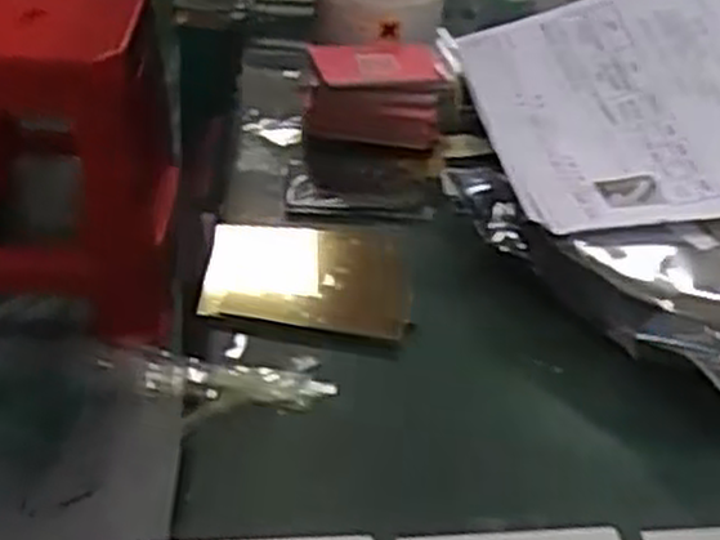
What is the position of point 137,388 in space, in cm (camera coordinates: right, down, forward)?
(-31.3, 16.6, 145.8)

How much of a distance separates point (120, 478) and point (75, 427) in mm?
125

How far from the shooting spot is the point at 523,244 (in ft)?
1.877

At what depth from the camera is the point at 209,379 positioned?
0.508 metres

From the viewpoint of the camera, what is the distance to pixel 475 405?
0.510 m

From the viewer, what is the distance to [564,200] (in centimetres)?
58.0

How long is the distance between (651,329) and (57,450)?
1048 mm

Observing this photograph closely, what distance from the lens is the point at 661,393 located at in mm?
515

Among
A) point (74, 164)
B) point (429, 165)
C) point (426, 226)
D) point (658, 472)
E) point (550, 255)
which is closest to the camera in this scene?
point (658, 472)

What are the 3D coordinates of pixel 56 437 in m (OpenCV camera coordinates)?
(-0.411, 0.226, 1.408)

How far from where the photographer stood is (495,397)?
51.5 cm

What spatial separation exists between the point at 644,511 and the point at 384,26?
1.275 feet

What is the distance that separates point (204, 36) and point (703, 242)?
447 mm

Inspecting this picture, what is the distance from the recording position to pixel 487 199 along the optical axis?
612 mm

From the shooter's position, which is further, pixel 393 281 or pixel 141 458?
pixel 141 458

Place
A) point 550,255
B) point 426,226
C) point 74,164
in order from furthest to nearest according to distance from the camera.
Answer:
point 74,164, point 426,226, point 550,255

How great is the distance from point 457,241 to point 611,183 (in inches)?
3.79

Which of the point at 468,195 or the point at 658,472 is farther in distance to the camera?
the point at 468,195

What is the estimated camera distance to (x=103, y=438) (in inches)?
55.24

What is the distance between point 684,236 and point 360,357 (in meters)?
0.199

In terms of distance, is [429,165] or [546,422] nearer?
[546,422]

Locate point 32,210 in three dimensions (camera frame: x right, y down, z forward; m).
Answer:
(-0.556, -0.102, 1.754)

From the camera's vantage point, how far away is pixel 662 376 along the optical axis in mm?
522
